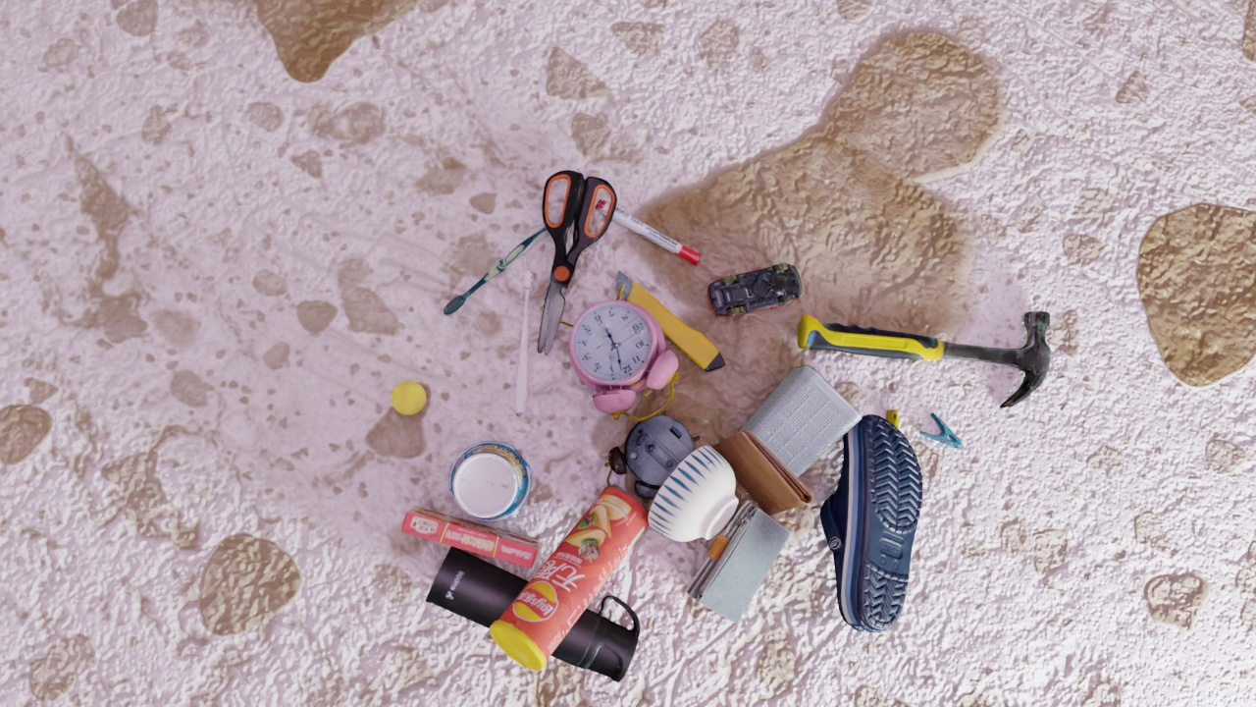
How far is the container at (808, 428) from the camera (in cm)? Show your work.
Edge pixels: (835, 389), (775, 457)
Real size across the line of sight ≈ 10.9 cm
Apparent size = sqrt((835 - 775)^2 + (457 - 389)^2) = 91 px
Focal length ≈ 900 px
Depth = focal length * real size / apparent size = 900 * 10.9 / 91 = 107.8 cm
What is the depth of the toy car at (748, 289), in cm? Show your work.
Edge pixels: (708, 300), (800, 278)
Real size across the line of sight ≈ 11.7 cm
Apparent size = sqrt((800 - 708)^2 + (300 - 278)^2) = 95 px
Depth = focal length * real size / apparent size = 900 * 11.7 / 95 = 110.8 cm
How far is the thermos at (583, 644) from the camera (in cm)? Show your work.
Edge pixels: (436, 574), (636, 647)
Real size across the line of sight ≈ 24.7 cm
Apparent size = sqrt((636 - 436)^2 + (647 - 574)^2) = 213 px
Depth = focal length * real size / apparent size = 900 * 24.7 / 213 = 104.4 cm
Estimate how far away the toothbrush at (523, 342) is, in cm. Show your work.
Edge pixels: (530, 271), (519, 416)
Real size across the line of sight ≈ 17.6 cm
Apparent size = sqrt((530 - 519)^2 + (416 - 271)^2) = 145 px
Depth = focal length * real size / apparent size = 900 * 17.6 / 145 = 109.2 cm
